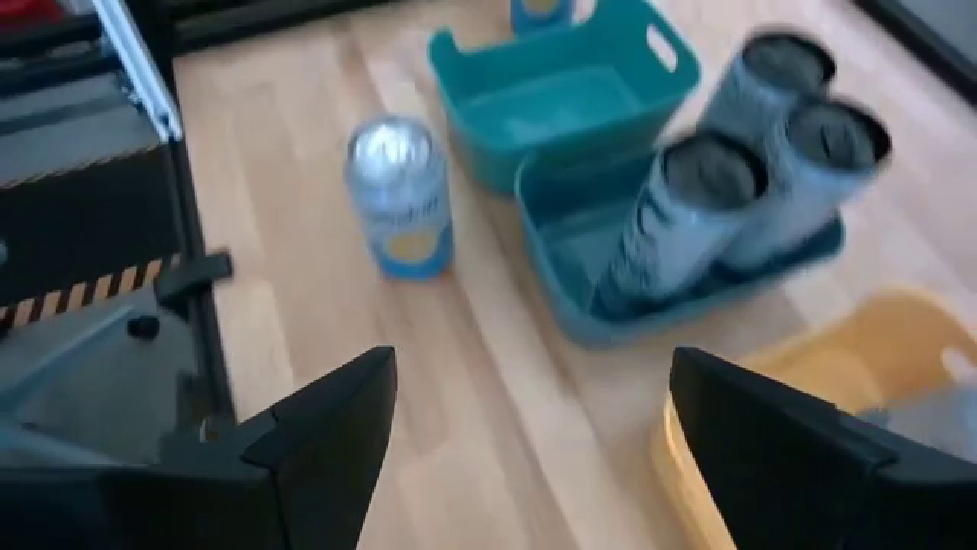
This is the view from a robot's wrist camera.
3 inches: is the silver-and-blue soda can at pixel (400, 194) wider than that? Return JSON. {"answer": false}
